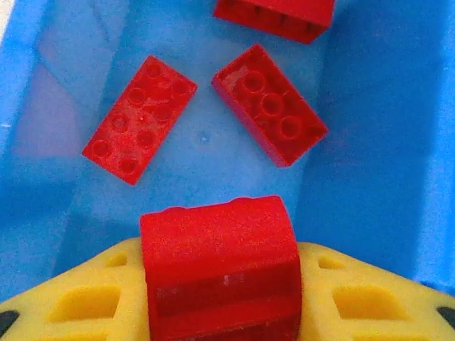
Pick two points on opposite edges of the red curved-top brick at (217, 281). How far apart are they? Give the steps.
Physical size ≈ 3.0 cm
Endpoints: (147, 287), (300, 275)
Size in pixels = √((300 − 147)² + (287 − 275)²) = 153 px
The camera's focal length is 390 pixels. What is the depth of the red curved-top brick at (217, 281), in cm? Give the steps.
Depth = focal length × physical size / size in pixels = 390 × 3.0 / 153 = 7.6 cm
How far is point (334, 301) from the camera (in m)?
0.07
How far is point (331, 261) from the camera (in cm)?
8.1
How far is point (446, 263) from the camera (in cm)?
12.8
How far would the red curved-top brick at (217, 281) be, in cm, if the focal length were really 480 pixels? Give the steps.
Depth = focal length × physical size / size in pixels = 480 × 3.0 / 153 = 9.4 cm
